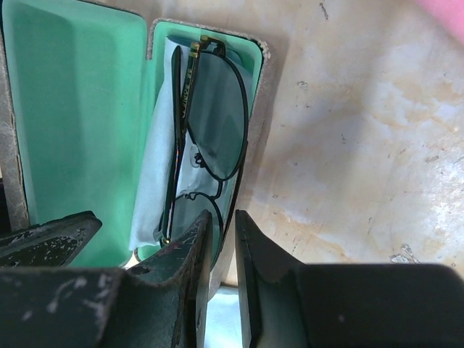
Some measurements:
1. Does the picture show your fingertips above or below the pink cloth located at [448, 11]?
below
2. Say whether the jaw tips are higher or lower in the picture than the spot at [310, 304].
higher
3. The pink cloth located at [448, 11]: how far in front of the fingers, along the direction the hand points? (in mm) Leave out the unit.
15
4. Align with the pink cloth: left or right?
right
